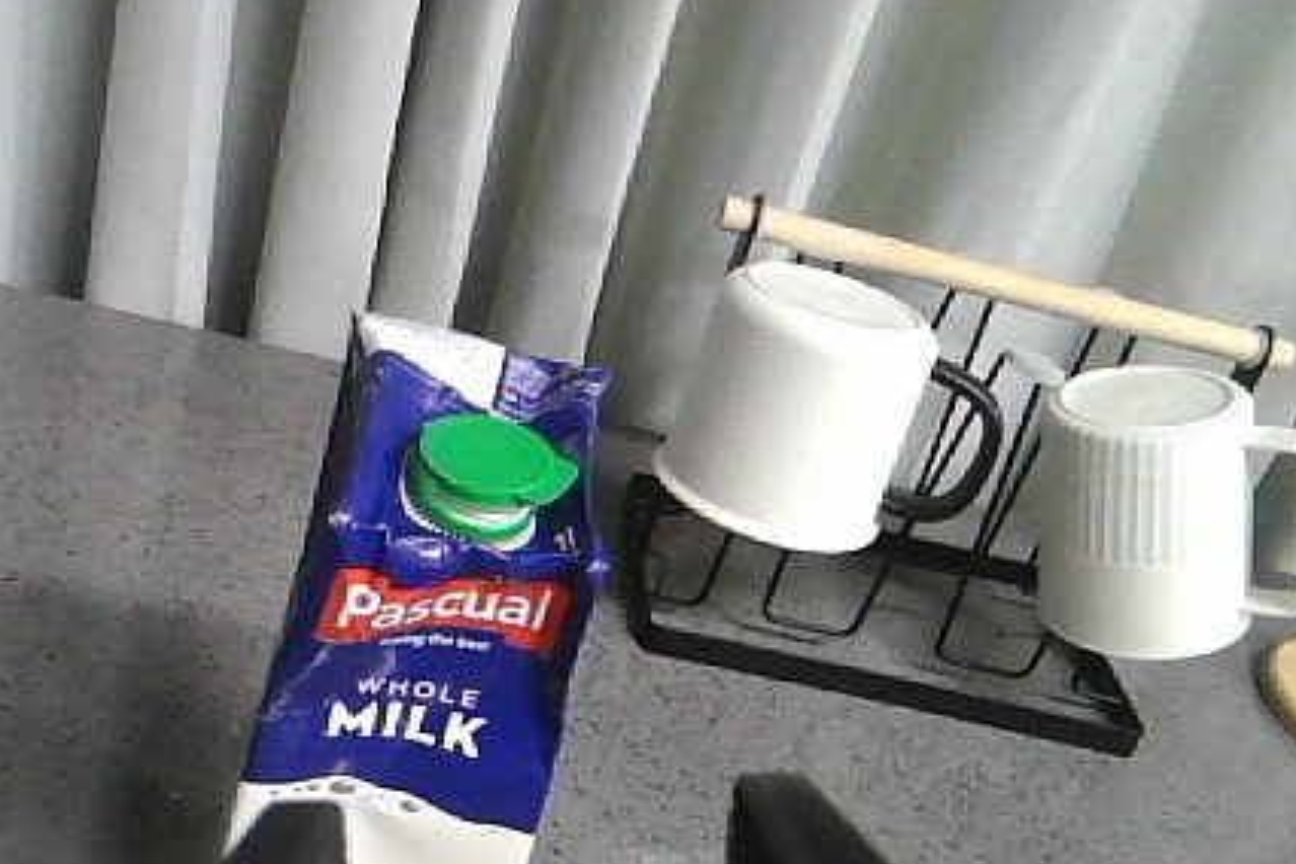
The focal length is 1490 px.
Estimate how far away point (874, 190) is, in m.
0.782
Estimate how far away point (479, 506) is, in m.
0.321
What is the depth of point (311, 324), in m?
0.757
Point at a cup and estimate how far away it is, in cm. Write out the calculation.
Pixel: (1142, 497)
Endpoints: (1167, 658), (1192, 370)
Span in pixels = √((1192 − 1167)² + (658 − 370)²) = 289 px
Actual span ≈ 11.5 cm
Depth = focal length × actual span ÷ span in pixels = 1490 × 11.5 ÷ 289 = 59.3 cm
